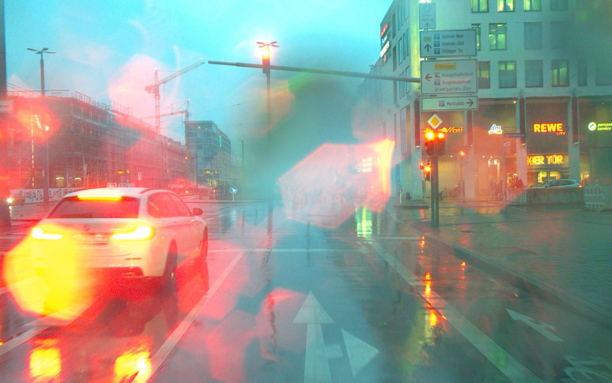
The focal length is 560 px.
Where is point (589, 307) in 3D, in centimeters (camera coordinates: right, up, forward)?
(350, -136, 686)

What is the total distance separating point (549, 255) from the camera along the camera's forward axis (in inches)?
431

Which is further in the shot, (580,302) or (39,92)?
(39,92)

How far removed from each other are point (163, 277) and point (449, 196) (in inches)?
2173

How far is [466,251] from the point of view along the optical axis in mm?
12218

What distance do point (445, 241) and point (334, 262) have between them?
172ft

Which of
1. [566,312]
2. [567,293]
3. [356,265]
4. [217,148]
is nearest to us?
[566,312]

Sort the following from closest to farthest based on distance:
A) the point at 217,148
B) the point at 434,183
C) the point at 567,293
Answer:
the point at 567,293
the point at 217,148
the point at 434,183

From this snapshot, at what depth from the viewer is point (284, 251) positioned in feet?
44.8

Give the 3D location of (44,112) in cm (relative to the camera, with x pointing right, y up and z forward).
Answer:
(-924, 265, 2011)

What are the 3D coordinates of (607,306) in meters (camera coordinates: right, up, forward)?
(3.70, -1.34, 6.79)

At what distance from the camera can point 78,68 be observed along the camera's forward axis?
20527 millimetres

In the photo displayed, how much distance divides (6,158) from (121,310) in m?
15.0

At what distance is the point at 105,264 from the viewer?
25.1 feet

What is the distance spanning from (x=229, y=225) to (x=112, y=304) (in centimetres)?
4187

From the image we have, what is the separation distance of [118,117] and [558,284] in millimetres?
6672

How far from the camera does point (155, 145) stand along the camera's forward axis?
313 inches

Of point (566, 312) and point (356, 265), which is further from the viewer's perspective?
point (356, 265)

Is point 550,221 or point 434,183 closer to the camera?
point 550,221

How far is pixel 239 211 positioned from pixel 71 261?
41.9 metres

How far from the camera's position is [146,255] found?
7750 millimetres

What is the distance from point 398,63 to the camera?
20.3 m

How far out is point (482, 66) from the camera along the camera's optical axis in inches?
783
